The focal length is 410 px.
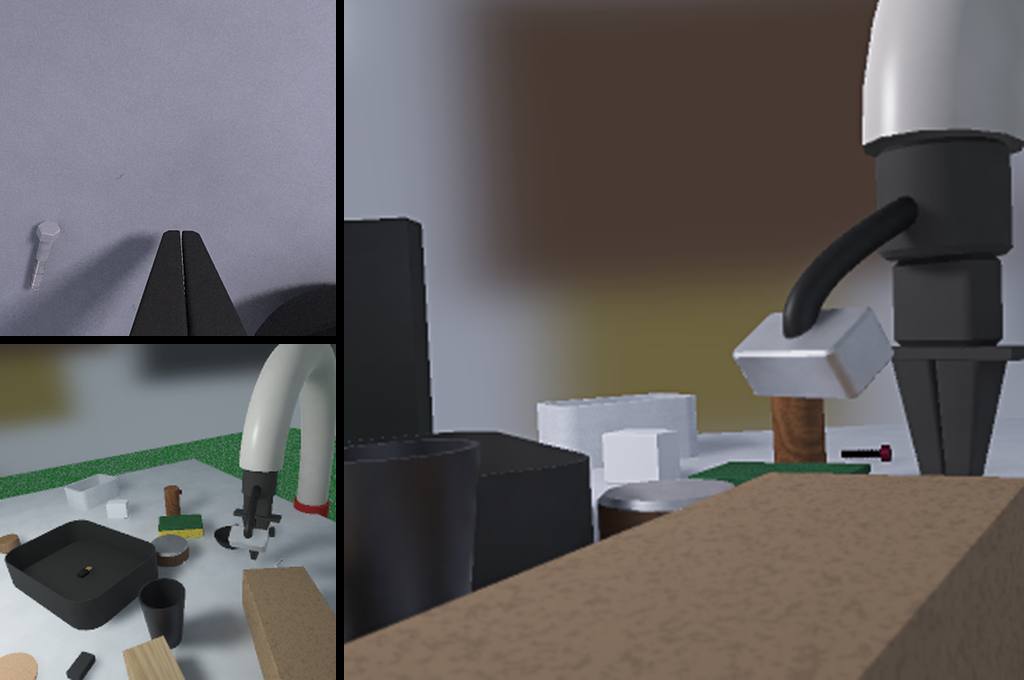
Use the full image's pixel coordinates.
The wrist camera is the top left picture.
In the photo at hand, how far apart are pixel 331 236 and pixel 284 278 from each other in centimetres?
2.4

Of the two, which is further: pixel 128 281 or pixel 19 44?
pixel 128 281

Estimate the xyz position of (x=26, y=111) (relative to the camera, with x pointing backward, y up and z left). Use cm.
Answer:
(-11.2, 1.5, 3.9)

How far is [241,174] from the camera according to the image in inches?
4.98

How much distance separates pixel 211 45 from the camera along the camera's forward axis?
0.104 m

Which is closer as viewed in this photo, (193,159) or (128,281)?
(193,159)

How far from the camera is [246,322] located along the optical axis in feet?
0.549

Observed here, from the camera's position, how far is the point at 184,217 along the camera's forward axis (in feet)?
0.444

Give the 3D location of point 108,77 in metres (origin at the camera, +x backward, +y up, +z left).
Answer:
(-0.108, 0.024, 0.015)

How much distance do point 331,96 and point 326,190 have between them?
32mm

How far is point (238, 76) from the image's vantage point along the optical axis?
109 mm

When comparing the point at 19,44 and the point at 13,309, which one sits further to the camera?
the point at 13,309

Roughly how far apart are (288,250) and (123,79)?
0.273 feet

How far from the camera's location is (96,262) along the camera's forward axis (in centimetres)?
14.6

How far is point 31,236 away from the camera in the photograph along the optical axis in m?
0.138

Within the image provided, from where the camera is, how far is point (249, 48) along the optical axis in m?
0.105

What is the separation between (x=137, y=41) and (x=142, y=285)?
0.090 m
